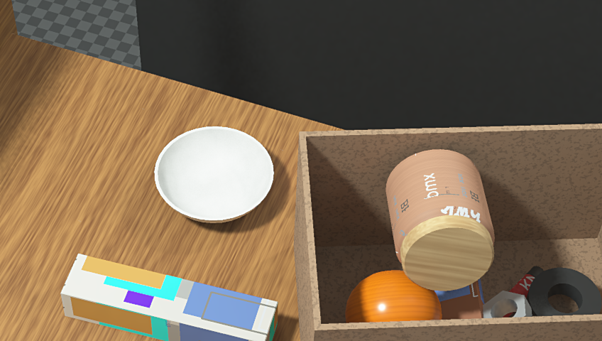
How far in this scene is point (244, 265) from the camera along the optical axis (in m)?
1.316

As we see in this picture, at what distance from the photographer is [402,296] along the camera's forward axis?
46.03 inches

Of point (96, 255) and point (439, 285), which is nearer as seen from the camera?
point (439, 285)

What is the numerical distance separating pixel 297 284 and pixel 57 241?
0.776 ft

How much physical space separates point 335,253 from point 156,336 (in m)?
0.190

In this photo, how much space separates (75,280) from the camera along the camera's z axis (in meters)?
1.253

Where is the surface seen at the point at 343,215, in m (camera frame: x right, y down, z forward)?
(0.039, 0.042, 1.291)

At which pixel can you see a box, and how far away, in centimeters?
(163,305), 123.9 centimeters

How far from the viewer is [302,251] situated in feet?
3.953

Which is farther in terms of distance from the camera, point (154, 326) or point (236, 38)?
point (236, 38)

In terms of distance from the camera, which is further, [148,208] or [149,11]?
[149,11]

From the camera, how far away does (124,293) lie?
1246 millimetres

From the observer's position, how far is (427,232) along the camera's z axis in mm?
1139

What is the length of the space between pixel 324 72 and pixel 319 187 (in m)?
0.648

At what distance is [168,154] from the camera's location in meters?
1.362

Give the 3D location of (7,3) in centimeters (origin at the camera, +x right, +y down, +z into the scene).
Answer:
(-30.9, -17.5, 146.1)

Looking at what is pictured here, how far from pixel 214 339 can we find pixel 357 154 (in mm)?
208

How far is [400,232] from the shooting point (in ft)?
3.817
